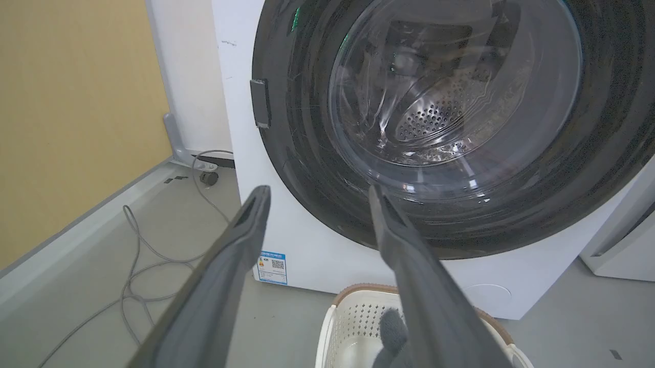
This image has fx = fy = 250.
[request] Tell me the distance from the viewpoint to the spot at (x=295, y=235).
[reply] The camera is 48.7 centimeters from the spot at (x=295, y=235).
[request] Check whether the distance from the camera to the spot at (x=412, y=205) is below 30 centimeters.
[reply] No
[request] Estimate how far from the lens the spot at (x=191, y=152) is.
[reply] 109.2 centimeters, roughly.
[request] Given the spot at (x=155, y=15) and the spot at (x=283, y=153), return the one farther from the camera.
[reply] The spot at (x=155, y=15) is deeper.
[request] Less than 10 centimeters from the camera: is that where the spot at (x=544, y=87) is?
[reply] No
[request] Checking: how far is the spot at (x=115, y=45) from my camera right now?
[reply] It's about 70.0 centimeters away.
